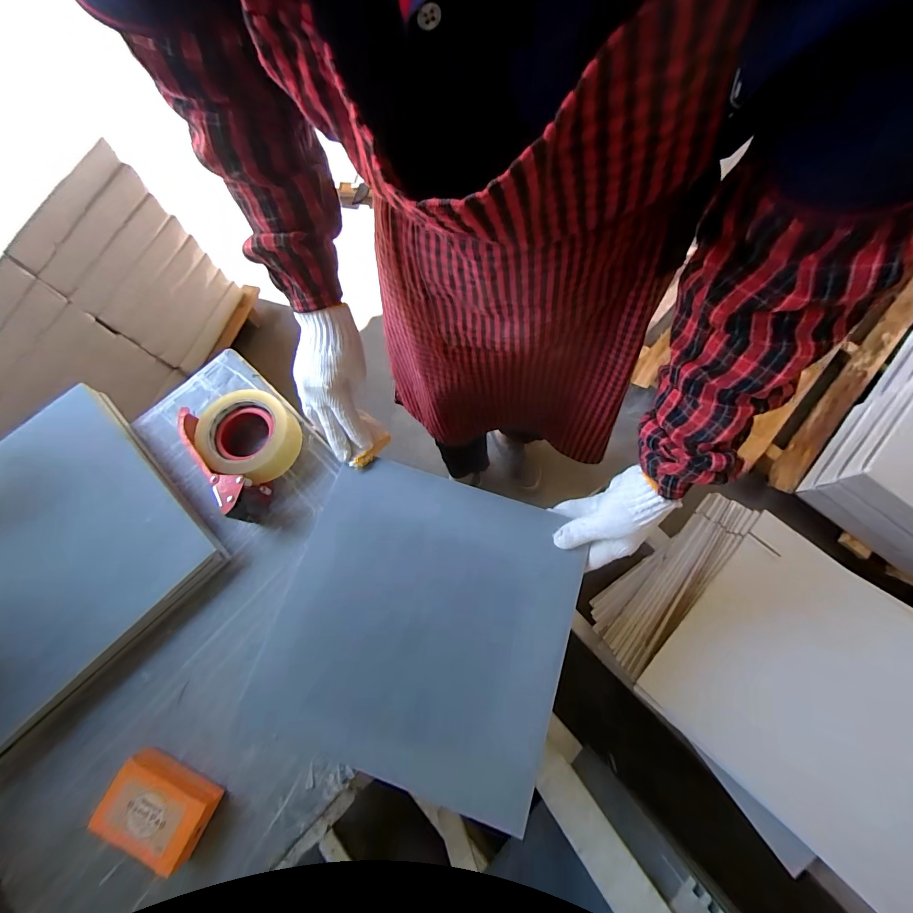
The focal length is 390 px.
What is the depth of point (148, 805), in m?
0.36
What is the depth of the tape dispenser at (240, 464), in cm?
47.1
